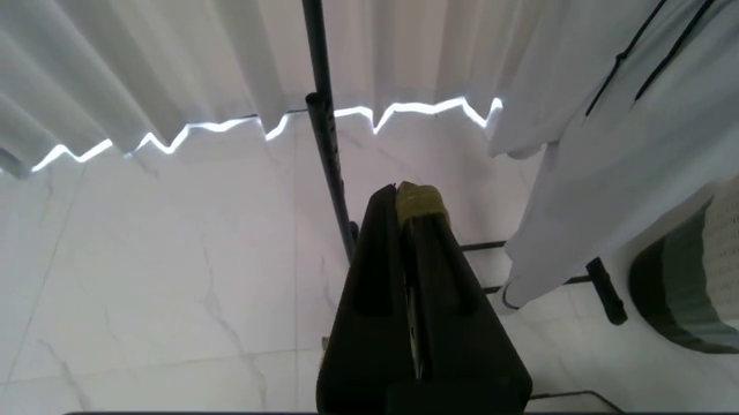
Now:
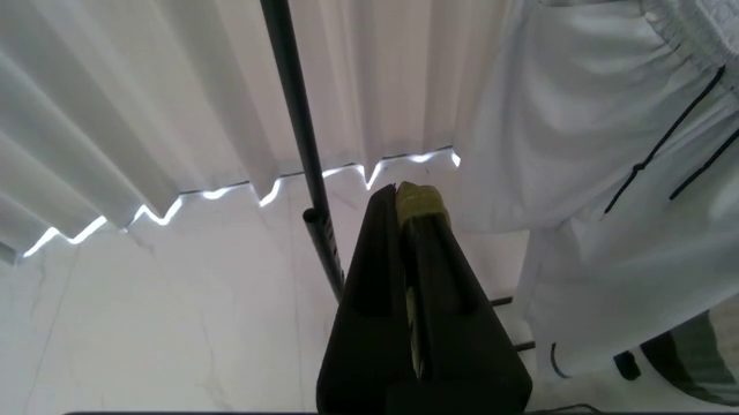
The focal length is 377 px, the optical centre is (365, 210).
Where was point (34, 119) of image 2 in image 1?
[41, 24]
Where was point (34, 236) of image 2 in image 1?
[42, 151]
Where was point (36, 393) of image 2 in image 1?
[43, 297]
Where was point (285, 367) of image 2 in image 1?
[281, 290]
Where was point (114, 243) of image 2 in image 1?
[120, 166]
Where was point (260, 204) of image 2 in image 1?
[266, 138]
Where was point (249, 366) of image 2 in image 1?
[247, 287]
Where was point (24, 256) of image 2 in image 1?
[32, 171]
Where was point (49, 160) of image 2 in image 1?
[56, 71]
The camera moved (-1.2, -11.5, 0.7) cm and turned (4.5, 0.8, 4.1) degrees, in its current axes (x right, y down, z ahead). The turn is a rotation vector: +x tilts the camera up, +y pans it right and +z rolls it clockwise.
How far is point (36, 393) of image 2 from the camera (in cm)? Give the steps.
Match in image 1: (43, 297)
Lens distortion: small
Without the rotation = (43, 297) rotated by (-4.5, -0.8, -4.1) degrees = (34, 354)
Parallax in y = 354 - 393 = -39 px
Pixels from centre = 354 - 210 = 144 px
Depth = (focal length * move down - pixels from centre * move ahead) / parallax = (377 * (-11.5) - 144 * 0.7) / (-39) = (-4335.5 - 100.8) / (-39) = -4436.3 / (-39) = 113.8 cm
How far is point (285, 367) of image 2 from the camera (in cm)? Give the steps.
Match in image 1: (281, 290)
Lens distortion: small
Without the rotation = (281, 290) rotated by (-4.5, -0.8, -4.1) degrees = (281, 328)
Parallax in y = 328 - 367 = -39 px
Pixels from centre = 328 - 210 = 118 px
Depth = (focal length * move down - pixels from centre * move ahead) / parallax = (377 * (-11.5) - 118 * 0.7) / (-39) = (-4335.5 - 82.6) / (-39) = -4418.1 / (-39) = 113.3 cm
